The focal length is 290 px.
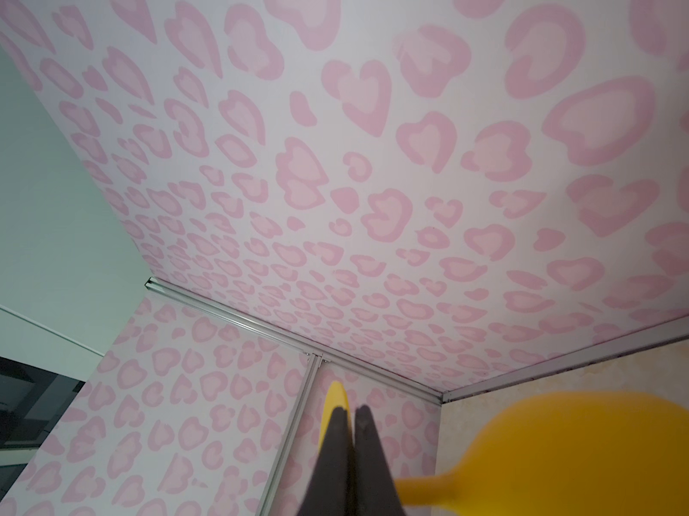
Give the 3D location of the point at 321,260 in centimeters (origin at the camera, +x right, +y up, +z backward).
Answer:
(-4.3, -0.6, -54.6)

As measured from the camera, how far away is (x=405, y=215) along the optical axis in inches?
15.31

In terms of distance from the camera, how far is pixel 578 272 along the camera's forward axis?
1.176ft

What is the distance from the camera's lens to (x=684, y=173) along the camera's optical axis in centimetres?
24.1

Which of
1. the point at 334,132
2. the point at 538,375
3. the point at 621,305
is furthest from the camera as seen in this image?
the point at 538,375

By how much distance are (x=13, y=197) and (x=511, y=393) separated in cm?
223.9

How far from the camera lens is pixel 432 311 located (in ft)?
1.793

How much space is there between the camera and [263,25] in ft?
0.890

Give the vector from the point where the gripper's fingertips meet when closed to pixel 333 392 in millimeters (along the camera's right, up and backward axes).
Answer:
(-4, 7, -7)

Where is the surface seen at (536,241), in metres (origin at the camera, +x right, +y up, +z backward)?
(0.231, 0.019, -0.345)

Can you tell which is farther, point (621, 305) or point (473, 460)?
point (621, 305)

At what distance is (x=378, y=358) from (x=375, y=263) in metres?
0.438

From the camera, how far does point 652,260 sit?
0.312 meters

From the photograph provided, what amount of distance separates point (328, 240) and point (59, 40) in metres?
0.420

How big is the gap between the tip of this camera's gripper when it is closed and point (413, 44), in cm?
26.9

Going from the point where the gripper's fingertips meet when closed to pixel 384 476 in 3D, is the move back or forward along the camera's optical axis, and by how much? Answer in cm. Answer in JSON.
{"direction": "back", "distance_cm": 2.9}

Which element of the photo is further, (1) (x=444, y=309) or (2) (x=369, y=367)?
(2) (x=369, y=367)

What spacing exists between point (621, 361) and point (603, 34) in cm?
39.0

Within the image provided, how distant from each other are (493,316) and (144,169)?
657mm

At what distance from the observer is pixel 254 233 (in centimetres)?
55.9

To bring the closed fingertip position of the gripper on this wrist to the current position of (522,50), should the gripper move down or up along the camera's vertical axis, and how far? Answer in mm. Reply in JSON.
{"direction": "up", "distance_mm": 199}

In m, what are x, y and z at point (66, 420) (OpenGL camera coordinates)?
(-0.697, -0.382, -0.729)

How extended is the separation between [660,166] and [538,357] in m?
0.399

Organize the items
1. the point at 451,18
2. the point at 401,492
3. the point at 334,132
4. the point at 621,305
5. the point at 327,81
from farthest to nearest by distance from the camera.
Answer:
1. the point at 621,305
2. the point at 334,132
3. the point at 327,81
4. the point at 451,18
5. the point at 401,492

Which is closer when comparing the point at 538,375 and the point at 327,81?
the point at 327,81

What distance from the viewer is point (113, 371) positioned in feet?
2.599

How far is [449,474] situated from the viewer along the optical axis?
0.098 meters
